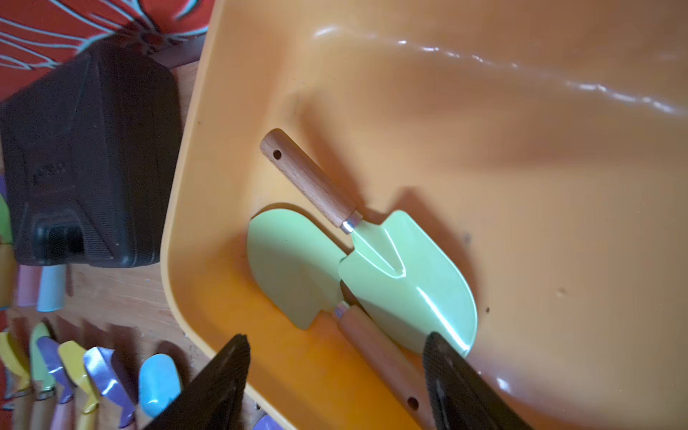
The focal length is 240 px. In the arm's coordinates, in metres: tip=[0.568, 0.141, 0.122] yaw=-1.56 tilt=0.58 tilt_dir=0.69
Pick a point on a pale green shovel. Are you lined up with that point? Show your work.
Pale green shovel: pixel (405, 280)
Where the gripper would land: (384, 280)
Gap right in the image ≈ 0.015 m
Gap up in the image ≈ 0.003 m
Image right, in the arm's axes = (cos(yaw), sin(yaw)) = (cos(-1.56), sin(-1.56)) = (0.011, -1.000)
Image up, in the arm's axes = (-sin(yaw), cos(yaw)) = (1.000, 0.011)
Move = gap right × image right + gap up × image up = 0.015 × (0.011, -1.000) + 0.003 × (1.000, 0.011) = (0.003, -0.015) m
Target = tip + move = (0.568, 0.141) + (0.003, -0.015) = (0.571, 0.126) m
Distance to move = √(0.003² + (-0.015)²) = 0.015 m
Lined up (within 0.02 m)? 0.015 < 0.02, so yes
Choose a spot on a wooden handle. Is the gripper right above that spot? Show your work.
Wooden handle: pixel (280, 149)
Where the gripper would land: (384, 280)
Gap right in the image ≈ -0.067 m
Gap up in the image ≈ 0.088 m
Image right, in the arm's axes = (cos(yaw), sin(yaw)) = (cos(-1.56), sin(-1.56)) = (0.011, -1.000)
Image up, in the arm's axes = (-sin(yaw), cos(yaw)) = (1.000, 0.011)
Move = gap right × image right + gap up × image up = -0.067 × (0.011, -1.000) + 0.088 × (1.000, 0.011) = (0.087, 0.068) m
Target = tip + move = (0.568, 0.141) + (0.087, 0.068) = (0.655, 0.209) m
Distance to move = √(0.087² + 0.068²) = 0.110 m
Lined up (within 0.02 m)? 0.110 ≥ 0.02, so no
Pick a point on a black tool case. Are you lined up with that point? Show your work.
Black tool case: pixel (91, 124)
Where the gripper would land: (384, 280)
Gap right in the image ≈ -0.249 m
Gap up in the image ≈ 0.116 m
Image right, in the arm's axes = (cos(yaw), sin(yaw)) = (cos(-1.56), sin(-1.56)) = (0.011, -1.000)
Image up, in the arm's axes = (-sin(yaw), cos(yaw)) = (1.000, 0.011)
Move = gap right × image right + gap up × image up = -0.249 × (0.011, -1.000) + 0.116 × (1.000, 0.011) = (0.113, 0.250) m
Target = tip + move = (0.568, 0.141) + (0.113, 0.250) = (0.681, 0.391) m
Distance to move = √(0.113² + 0.250²) = 0.274 m
Lined up (within 0.02 m)? 0.274 ≥ 0.02, so no
